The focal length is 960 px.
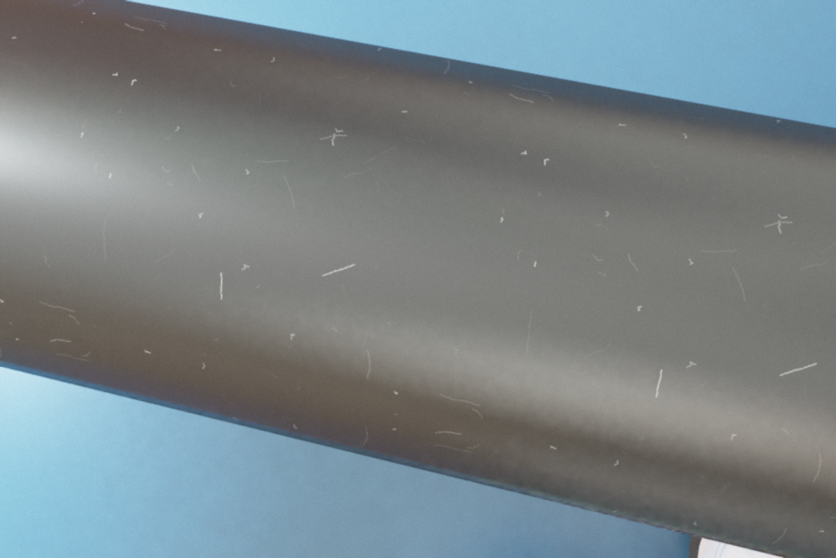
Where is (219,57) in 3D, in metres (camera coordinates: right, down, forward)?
(-0.028, -0.032, 0.137)

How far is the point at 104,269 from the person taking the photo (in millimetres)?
132

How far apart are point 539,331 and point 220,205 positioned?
45mm

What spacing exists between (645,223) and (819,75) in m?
0.370

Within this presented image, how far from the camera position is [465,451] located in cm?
13.5

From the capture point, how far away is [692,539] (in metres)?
0.430

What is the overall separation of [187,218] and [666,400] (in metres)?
0.067

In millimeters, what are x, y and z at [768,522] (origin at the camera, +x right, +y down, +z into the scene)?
(47, 33, 129)

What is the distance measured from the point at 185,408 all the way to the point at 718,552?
1.001 ft

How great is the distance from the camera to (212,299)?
0.130 m

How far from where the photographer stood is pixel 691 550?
0.429 metres

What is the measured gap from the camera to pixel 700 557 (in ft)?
1.361

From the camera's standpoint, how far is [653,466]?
0.413 ft

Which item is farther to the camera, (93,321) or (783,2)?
(783,2)

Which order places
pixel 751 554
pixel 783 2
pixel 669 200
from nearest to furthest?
pixel 669 200 → pixel 751 554 → pixel 783 2

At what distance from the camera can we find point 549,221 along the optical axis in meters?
0.122

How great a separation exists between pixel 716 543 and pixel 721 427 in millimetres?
306

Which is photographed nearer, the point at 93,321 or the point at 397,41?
the point at 93,321

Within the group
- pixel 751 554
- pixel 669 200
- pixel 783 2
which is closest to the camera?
pixel 669 200

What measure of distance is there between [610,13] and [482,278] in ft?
1.169

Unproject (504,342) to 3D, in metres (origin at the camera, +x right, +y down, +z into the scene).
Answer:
(0.011, 0.008, 0.123)

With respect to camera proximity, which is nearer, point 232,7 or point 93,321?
point 93,321

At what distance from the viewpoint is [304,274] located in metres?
0.126
